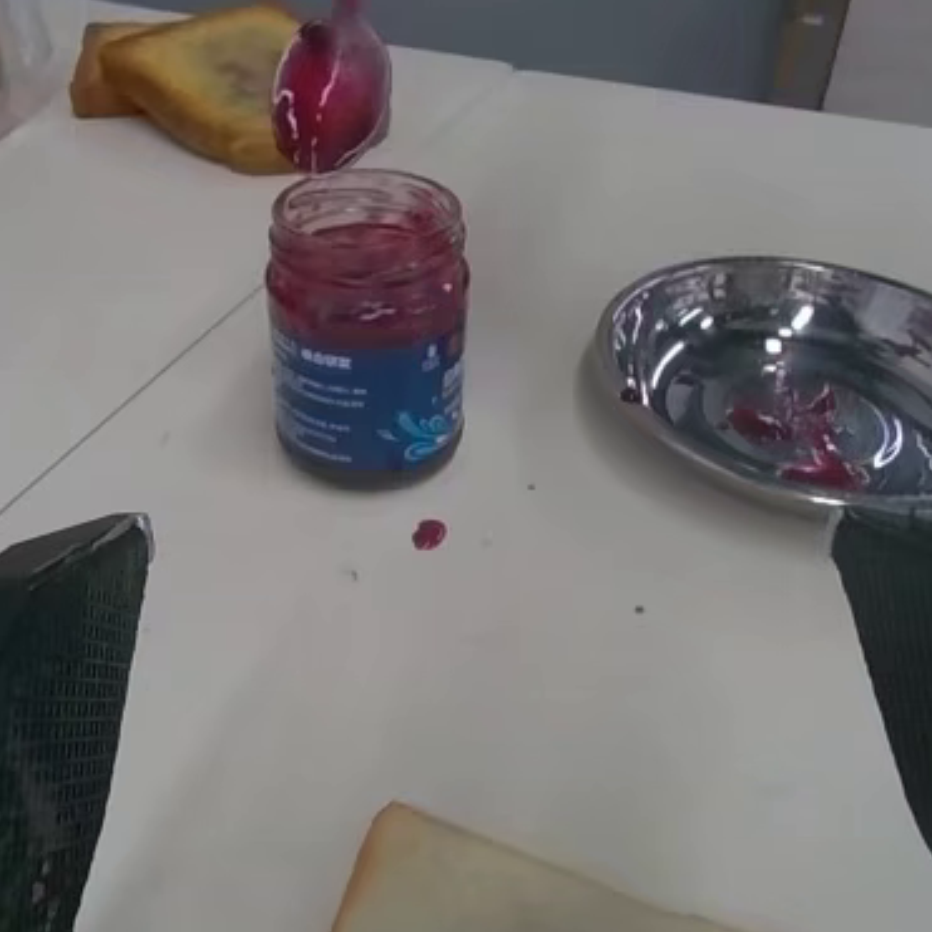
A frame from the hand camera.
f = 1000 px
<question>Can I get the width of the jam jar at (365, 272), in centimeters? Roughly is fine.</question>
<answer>~5 cm.</answer>
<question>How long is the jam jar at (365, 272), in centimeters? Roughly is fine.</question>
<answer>~9 cm.</answer>
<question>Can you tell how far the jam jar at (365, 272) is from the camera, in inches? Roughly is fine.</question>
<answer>~10 in.</answer>
